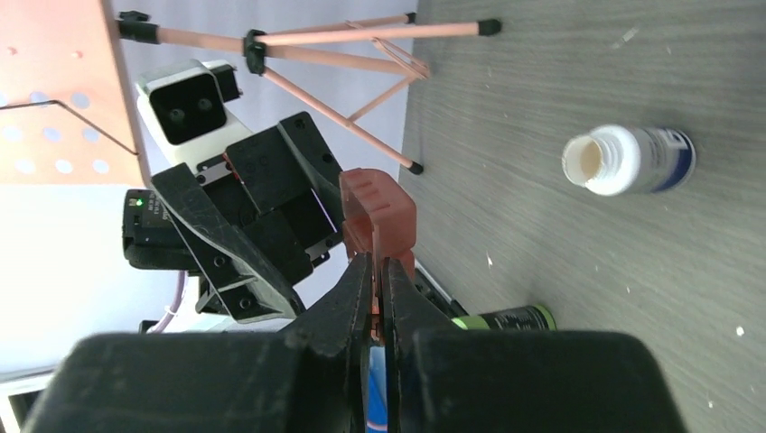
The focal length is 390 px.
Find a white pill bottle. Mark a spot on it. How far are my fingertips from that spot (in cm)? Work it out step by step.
Where the fingertips would meet: at (377, 262), depth: about 14.9 cm
White pill bottle: at (621, 160), depth: about 26.1 cm
Forward = object depth - fingertip depth = 26.1 - 14.9 = 11.2 cm
Right of the fingertips: about 16.2 cm
Down from the fingertips: about -5.6 cm
Total distance = sqrt(forward^2 + right^2 + down^2) = sqrt(11.2^2 + 16.2^2 + (-5.6)^2) = 20.5 cm
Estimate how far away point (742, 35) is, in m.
0.253
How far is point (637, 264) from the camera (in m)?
0.329
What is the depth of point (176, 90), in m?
0.234
